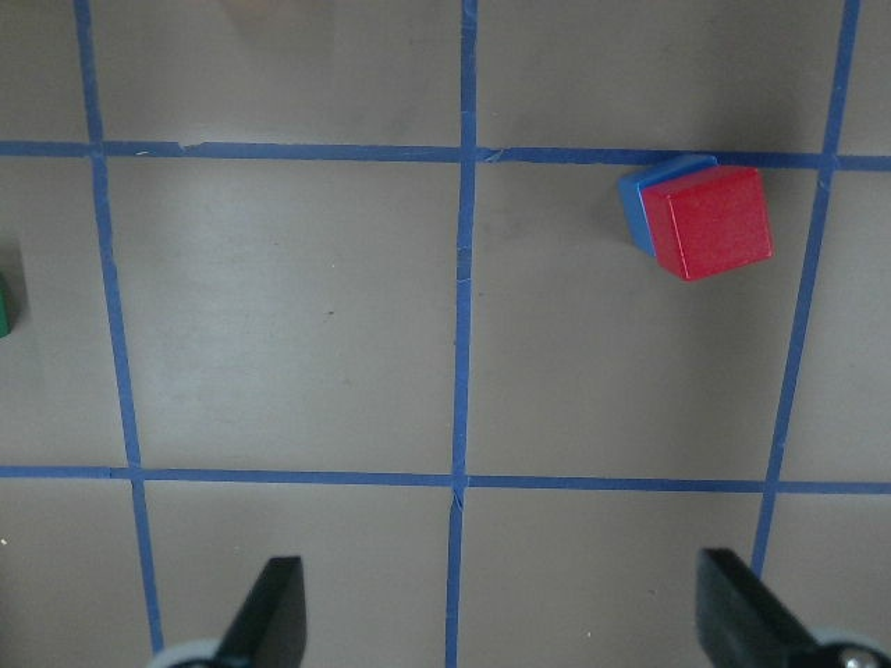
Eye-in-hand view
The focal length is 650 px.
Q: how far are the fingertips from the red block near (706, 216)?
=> 251mm
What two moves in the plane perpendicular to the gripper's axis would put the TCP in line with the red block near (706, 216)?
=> right 124mm / up 99mm
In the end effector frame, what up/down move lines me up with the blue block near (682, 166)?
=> up 132mm
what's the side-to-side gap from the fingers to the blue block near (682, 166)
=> right 127mm
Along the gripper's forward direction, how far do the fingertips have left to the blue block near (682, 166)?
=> 241mm
